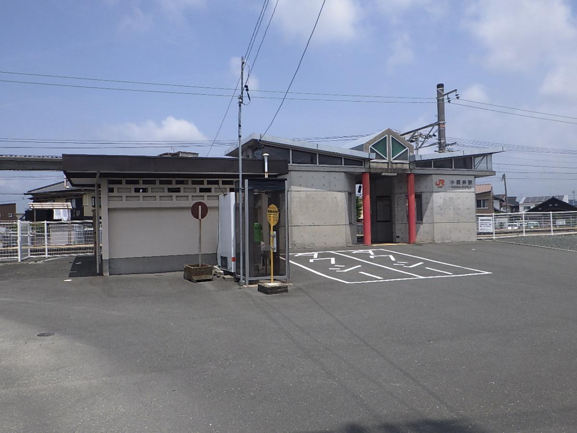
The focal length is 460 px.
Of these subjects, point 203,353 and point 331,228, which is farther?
point 331,228

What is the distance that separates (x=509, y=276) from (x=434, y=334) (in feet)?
24.2

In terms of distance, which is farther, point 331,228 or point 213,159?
point 331,228

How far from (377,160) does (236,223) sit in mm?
11740

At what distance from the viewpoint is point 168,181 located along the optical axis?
15.2 metres

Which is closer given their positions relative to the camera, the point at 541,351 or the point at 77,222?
the point at 541,351

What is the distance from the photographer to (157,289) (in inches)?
467

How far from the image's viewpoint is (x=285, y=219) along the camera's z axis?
12.6m

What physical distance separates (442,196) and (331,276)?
1287 cm

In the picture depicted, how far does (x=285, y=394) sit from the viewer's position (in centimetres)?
477

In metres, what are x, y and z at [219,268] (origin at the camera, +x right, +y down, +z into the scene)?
(-2.13, 1.61, 14.34)

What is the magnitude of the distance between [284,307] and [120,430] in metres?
5.65

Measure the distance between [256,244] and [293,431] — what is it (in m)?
9.23

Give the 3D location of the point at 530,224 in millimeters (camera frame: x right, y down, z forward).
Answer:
(13933, 450, 26578)

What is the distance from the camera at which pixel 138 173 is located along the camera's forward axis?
14398 mm

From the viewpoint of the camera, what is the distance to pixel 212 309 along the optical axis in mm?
9328

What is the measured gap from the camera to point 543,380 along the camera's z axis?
5105 millimetres

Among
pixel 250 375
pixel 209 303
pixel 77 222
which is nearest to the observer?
pixel 250 375

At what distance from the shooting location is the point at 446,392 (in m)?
4.79

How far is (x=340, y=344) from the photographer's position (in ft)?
21.8

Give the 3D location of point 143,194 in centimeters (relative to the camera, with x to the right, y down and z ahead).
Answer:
(-469, -73, 1492)

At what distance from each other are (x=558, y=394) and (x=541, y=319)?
12.2 ft

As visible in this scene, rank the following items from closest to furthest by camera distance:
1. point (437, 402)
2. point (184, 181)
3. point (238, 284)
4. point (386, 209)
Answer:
point (437, 402) < point (238, 284) < point (184, 181) < point (386, 209)
